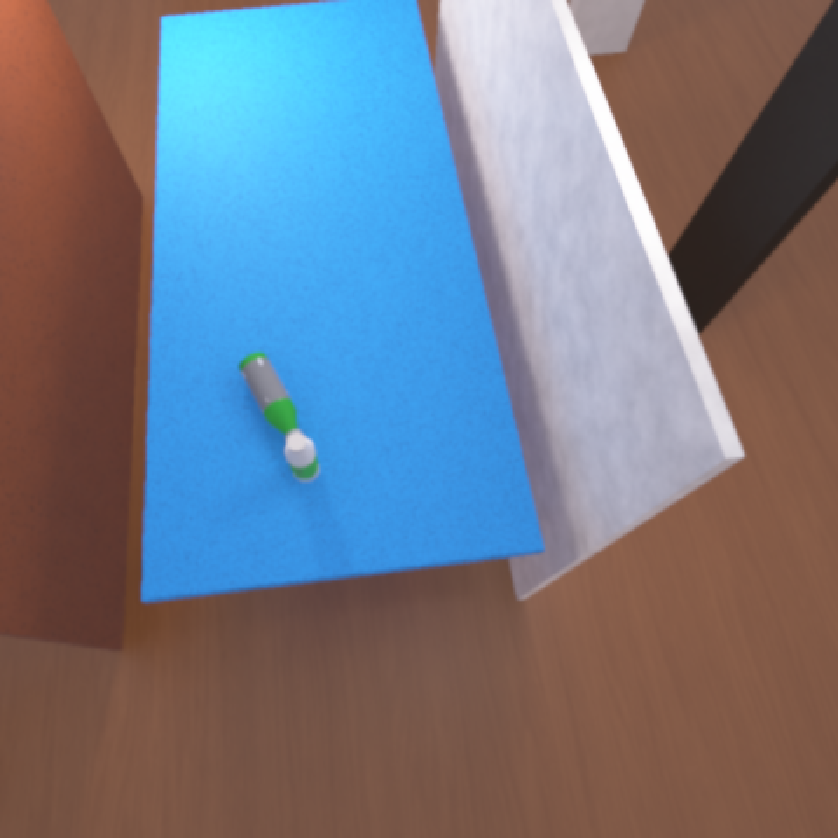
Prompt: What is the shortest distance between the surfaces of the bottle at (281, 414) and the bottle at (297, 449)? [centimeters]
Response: 2.2

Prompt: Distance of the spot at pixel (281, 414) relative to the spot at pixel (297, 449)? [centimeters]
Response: 13.1

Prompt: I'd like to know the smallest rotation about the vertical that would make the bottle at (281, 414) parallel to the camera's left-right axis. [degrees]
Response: 59

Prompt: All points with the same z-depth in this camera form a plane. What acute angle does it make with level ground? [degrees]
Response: 24

